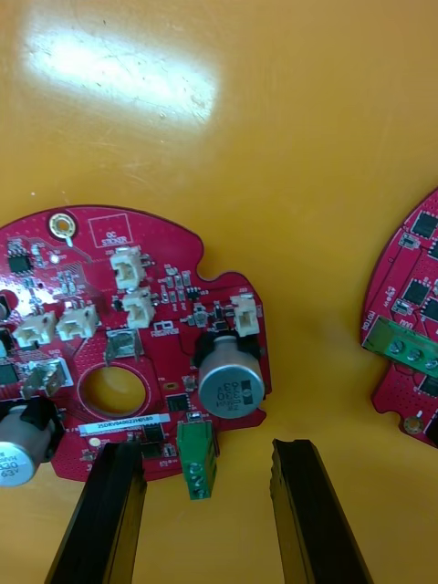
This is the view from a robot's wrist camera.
Relative to the camera, the round red circuit board at [127, 337] sits at a depth of 9.7 cm.
The distance from the camera to the spot at pixel [152, 301] is 9.3 cm.
Between the spot at pixel [54, 474] and the spot at pixel [216, 356], the greater distance from the camera belongs to the spot at pixel [54, 474].
From the lens, the spot at pixel [26, 238] is about 8.8 cm away.
The spot at pixel [184, 175] sits 9.8 cm from the camera.
The spot at pixel [352, 25] sits 9.1 cm from the camera.
The range from the camera to the spot at pixel [224, 388] is 8.7 cm.
